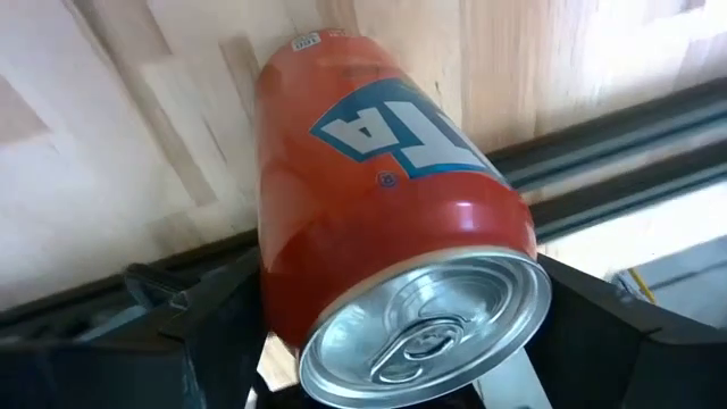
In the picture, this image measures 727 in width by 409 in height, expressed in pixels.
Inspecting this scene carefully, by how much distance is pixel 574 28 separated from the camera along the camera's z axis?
0.561 feet

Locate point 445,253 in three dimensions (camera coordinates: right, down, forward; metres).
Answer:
(0.014, 0.009, 0.064)

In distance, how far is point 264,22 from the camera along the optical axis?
0.455 ft

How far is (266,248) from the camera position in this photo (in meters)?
0.08

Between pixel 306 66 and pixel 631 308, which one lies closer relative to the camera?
pixel 631 308

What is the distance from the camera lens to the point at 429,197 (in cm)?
6.5

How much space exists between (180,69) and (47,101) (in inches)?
2.00

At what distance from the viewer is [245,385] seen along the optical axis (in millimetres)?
82

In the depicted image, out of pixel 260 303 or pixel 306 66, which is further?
pixel 306 66

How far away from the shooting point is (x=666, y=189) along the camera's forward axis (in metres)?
0.25

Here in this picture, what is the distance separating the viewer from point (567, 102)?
199mm

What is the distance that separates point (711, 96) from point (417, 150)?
24.1cm

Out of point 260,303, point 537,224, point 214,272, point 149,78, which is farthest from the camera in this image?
point 537,224

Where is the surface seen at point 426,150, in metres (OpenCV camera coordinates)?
(0.013, -0.011, 0.075)

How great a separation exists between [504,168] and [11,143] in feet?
0.74

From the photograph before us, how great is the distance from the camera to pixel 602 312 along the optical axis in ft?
0.22

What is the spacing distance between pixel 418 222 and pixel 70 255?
0.666ft

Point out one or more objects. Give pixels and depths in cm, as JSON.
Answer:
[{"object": "red can", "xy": [381, 222], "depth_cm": 6.3}]
